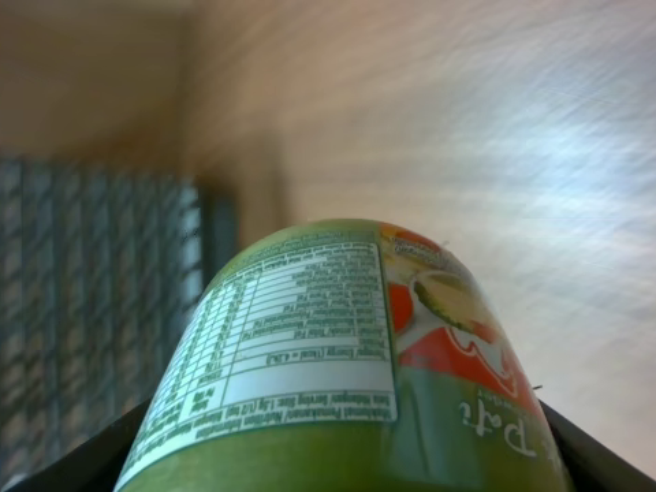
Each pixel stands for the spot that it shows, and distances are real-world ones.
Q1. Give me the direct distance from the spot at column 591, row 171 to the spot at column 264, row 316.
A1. 15 cm

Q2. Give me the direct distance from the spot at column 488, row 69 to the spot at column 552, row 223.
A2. 8 cm

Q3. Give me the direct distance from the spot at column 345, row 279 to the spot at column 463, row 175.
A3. 16 cm

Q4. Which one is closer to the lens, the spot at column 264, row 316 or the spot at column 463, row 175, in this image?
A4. the spot at column 264, row 316

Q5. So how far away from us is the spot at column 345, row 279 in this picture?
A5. 7 cm

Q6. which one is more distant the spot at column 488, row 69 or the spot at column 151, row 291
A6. the spot at column 151, row 291

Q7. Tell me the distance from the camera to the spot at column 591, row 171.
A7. 16 cm

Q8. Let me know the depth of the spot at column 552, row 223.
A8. 17 cm

